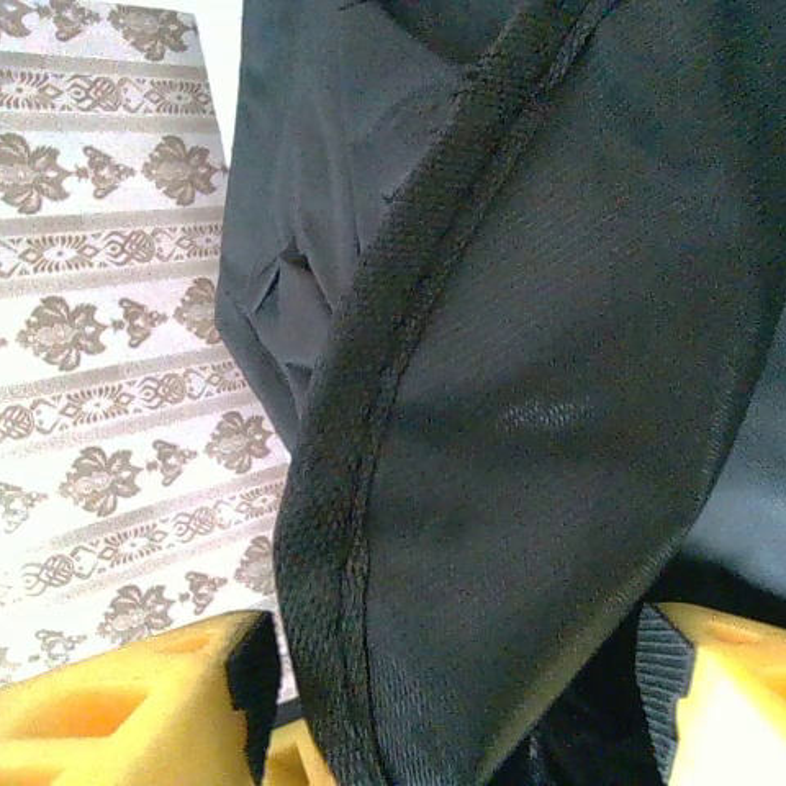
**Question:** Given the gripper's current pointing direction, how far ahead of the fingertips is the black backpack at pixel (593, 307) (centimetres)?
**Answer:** 0.5 centimetres

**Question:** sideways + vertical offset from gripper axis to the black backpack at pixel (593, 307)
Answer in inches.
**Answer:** Right by 0.6 inches, up by 1.9 inches

